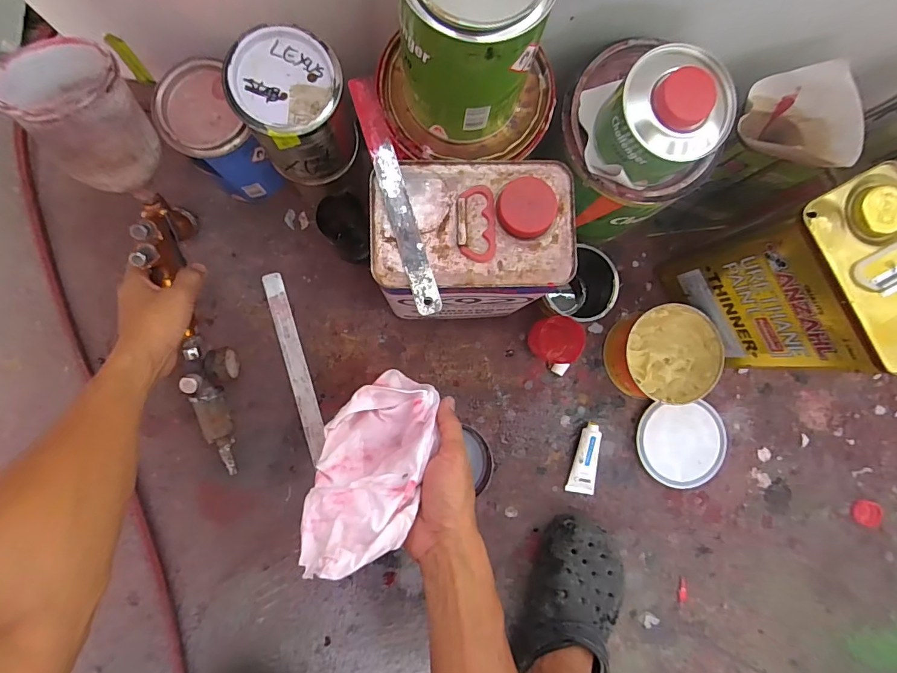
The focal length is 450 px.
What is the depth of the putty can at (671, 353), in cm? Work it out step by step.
Edge pixels: (602, 353), (725, 353)
Actual size ~ 16.1 cm
Size in the image = 725 - 602 = 123 px
Distance = focal length * actual size / size in the image = 450 * 16.1 / 123 = 58.9 cm
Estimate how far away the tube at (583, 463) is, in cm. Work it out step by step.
Edge pixels: (590, 422), (579, 494)
Actual size ~ 9.7 cm
Size in the image = sqrt((590 - 579)**2 + (494 - 422)**2) = 73 px
Distance = focal length * actual size / size in the image = 450 * 9.7 / 73 = 59.8 cm
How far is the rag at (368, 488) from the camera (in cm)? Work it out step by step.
Edge pixels: (395, 369), (335, 580)
Actual size ~ 20.4 cm
Size in the image = sqrt((395 - 335)**2 + (580 - 369)**2) = 219 px
Distance = focal length * actual size / size in the image = 450 * 20.4 / 219 = 41.9 cm
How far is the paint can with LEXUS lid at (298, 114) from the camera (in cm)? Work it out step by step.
Edge pixels: (247, 32), (347, 169)
Actual size ~ 16.9 cm
Size in the image = sqrt((347 - 247)**2 + (169 - 32)**2) = 170 px
Distance = focal length * actual size / size in the image = 450 * 16.9 / 170 = 44.7 cm
